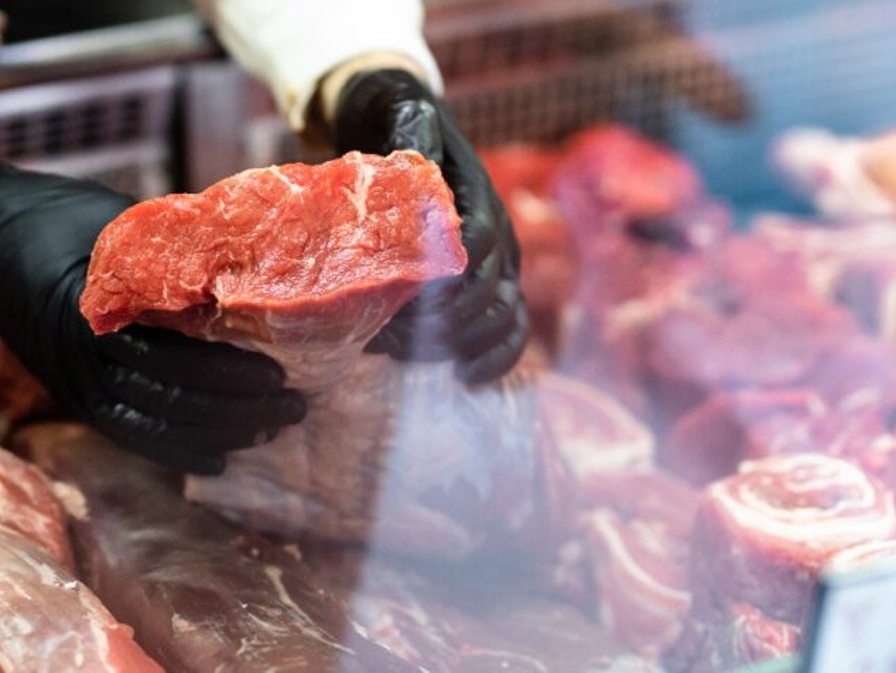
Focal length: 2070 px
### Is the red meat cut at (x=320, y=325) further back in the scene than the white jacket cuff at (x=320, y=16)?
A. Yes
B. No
B

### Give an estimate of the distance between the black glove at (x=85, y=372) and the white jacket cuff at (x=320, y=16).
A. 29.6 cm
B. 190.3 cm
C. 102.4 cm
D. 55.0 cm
A

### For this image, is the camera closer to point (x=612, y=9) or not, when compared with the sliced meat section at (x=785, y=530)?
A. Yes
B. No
B

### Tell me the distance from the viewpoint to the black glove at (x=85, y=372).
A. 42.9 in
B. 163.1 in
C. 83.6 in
A

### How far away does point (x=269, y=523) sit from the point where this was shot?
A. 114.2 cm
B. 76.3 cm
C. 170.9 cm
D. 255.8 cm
A

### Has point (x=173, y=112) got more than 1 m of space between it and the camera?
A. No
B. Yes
B

